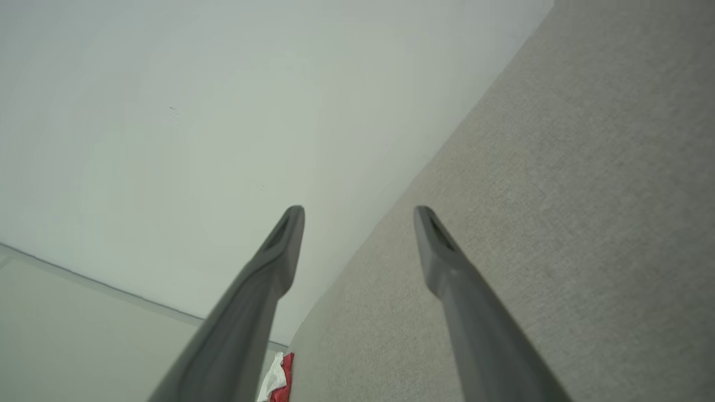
From the viewpoint, the surface at (197, 164) is farther than the surface at (406, 379) by approximately 43.8 cm.
Of the two, the surface at (208, 51) and the surface at (79, 338), the farther is the surface at (79, 338).
The image puts the surface at (185, 120) at a depth of 63.0 cm.
The Euclidean distance from the surface at (197, 164) to the surface at (79, 338) measures 77.3 cm.
Of the surface at (585, 151) and the surface at (518, 206), the one with the larger depth is the surface at (518, 206).
